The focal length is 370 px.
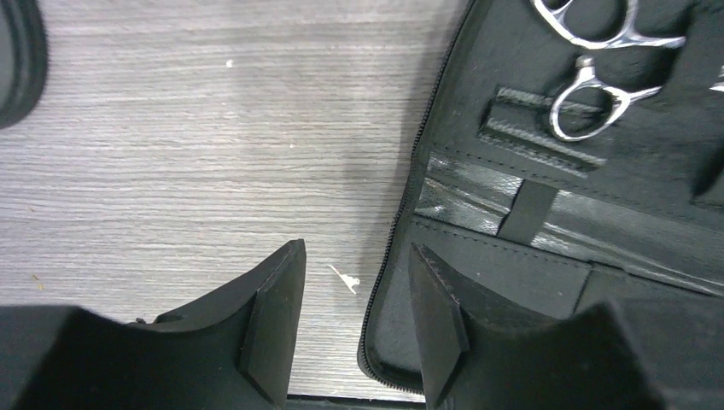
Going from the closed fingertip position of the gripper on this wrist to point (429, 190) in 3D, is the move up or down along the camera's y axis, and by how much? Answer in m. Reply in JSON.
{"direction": "up", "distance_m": 0.026}

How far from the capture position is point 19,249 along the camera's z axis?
222 mm

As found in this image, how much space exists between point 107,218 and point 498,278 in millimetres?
220

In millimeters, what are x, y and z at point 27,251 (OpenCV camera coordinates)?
(-204, 28, 222)

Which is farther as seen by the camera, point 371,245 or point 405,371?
point 405,371

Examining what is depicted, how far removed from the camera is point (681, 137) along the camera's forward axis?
0.525 feet

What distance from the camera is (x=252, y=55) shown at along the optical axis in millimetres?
162

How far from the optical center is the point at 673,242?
0.18 metres

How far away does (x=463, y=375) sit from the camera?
0.240 ft

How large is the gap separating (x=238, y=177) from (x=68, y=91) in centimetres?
8.9

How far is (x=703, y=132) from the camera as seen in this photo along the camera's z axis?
0.513 ft

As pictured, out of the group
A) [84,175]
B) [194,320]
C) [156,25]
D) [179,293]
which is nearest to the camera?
[194,320]

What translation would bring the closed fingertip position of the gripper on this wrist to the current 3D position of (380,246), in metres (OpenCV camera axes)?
(0.013, 0.004, 0.050)

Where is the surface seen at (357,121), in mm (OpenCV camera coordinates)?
(-2, -39, 171)

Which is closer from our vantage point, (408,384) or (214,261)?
(214,261)

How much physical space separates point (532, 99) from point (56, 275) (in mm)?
288

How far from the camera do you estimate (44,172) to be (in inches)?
7.76

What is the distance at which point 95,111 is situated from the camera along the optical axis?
180 mm

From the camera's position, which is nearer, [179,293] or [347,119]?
[347,119]

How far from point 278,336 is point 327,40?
0.394ft

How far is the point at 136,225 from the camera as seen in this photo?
0.21 m

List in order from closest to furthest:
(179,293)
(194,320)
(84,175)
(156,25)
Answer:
1. (194,320)
2. (156,25)
3. (84,175)
4. (179,293)

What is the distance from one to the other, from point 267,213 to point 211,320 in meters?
0.13

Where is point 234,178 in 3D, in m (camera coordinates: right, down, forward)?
(-0.065, -0.014, 0.189)

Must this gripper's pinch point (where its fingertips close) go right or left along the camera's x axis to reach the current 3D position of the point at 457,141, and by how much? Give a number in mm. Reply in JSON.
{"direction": "right", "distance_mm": 46}

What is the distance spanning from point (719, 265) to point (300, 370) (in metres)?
0.24

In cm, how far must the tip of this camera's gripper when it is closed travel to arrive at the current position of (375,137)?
5.7
